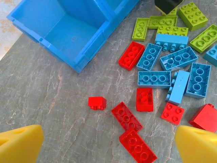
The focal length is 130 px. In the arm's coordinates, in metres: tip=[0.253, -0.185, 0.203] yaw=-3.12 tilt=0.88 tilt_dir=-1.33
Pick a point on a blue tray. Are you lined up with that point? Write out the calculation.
Blue tray: pixel (79, 59)
Spot straight below the gripper: (132, 134)
Gap right in the image: about -0.104 m
Gap up in the image: about 0.160 m
Image right, in the arm's axes = (cos(yaw), sin(yaw)) = (cos(-3.12), sin(-3.12)) = (-1.000, -0.022)
Image up, in the arm's axes = (-sin(yaw), cos(yaw)) = (0.022, -1.000)
Move = gap right * image right + gap up * image up = -0.104 * (-1.000, -0.022) + 0.160 * (0.022, -1.000) = (0.108, -0.158) m
Goal = tip + move = (0.253, -0.185) + (0.108, -0.158) = (0.361, -0.343) m
Length of the move = sqrt(0.108^2 + (-0.158)^2) = 0.191 m
Lined up (within 0.02 m)? 0.191 >= 0.02, so no
